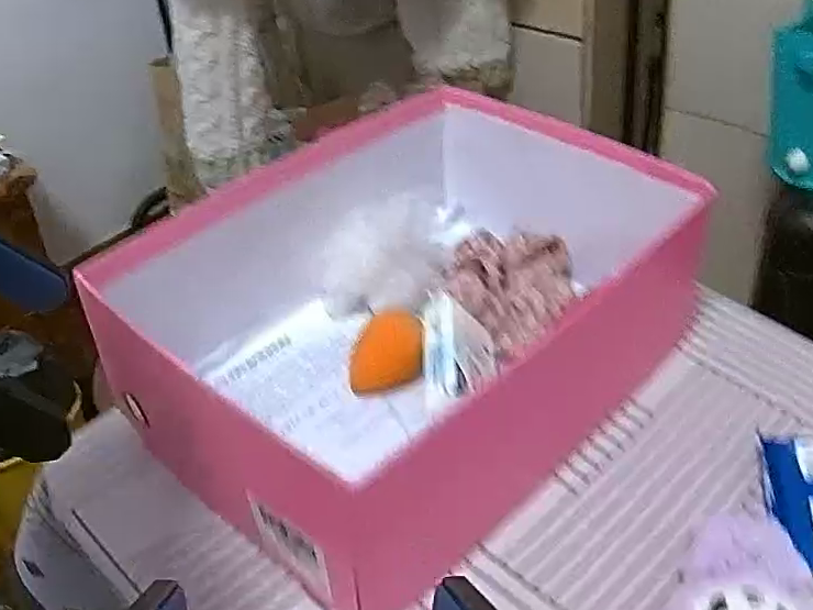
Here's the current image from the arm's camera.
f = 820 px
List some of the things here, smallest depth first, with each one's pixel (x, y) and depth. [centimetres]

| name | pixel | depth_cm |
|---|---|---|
| orange plush toy | [387, 355] | 43.9 |
| white fluffy toy | [387, 254] | 47.7 |

